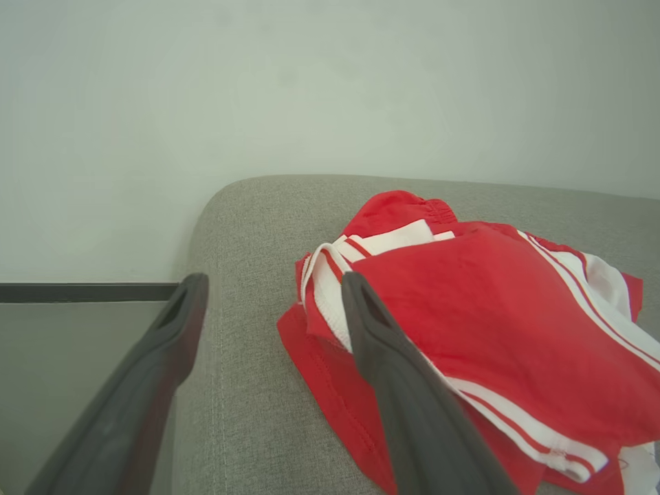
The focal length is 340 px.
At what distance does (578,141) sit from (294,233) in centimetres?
47.9

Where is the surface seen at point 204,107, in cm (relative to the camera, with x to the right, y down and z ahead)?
(-16.0, -17.9, 42.6)

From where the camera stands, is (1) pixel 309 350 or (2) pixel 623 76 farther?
(2) pixel 623 76

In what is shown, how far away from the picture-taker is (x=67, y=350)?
0.507 meters

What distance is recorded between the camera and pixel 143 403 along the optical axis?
0.061m

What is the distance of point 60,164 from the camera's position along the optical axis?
0.431 m

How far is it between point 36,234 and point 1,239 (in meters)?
0.061

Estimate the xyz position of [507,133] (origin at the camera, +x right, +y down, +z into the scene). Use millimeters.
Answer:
(248, -161, 518)

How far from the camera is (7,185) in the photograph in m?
0.431

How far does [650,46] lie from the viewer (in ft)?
1.535

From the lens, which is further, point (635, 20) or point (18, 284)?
point (18, 284)

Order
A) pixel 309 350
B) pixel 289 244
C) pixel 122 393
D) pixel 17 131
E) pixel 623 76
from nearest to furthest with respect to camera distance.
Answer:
pixel 122 393 < pixel 309 350 < pixel 289 244 < pixel 17 131 < pixel 623 76

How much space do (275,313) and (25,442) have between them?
1.541ft

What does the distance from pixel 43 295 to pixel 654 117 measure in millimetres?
1041

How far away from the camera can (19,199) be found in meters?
0.447

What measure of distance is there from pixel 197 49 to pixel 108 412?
1.418 ft

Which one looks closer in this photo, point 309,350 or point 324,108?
point 309,350

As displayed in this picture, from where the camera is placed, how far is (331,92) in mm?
445

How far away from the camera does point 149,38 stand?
0.369 meters

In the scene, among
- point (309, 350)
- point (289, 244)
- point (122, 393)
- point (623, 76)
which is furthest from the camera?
point (623, 76)

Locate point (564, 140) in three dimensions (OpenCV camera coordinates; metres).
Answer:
(0.341, -0.156, 0.541)

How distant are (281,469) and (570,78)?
22.33 inches

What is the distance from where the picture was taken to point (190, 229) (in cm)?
54.1
